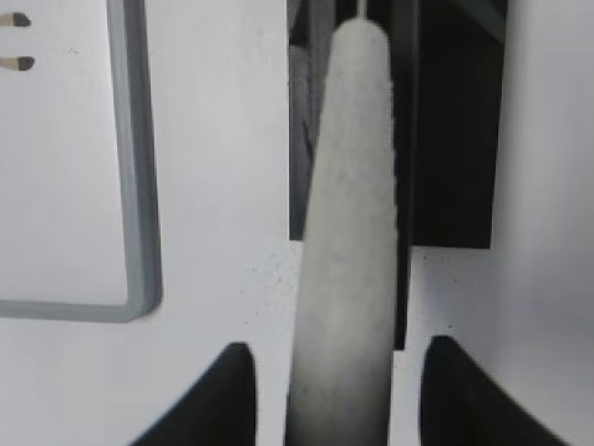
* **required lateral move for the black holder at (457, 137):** right
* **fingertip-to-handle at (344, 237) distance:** 3.6 cm
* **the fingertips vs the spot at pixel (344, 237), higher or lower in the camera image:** lower
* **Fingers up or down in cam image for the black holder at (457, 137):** up
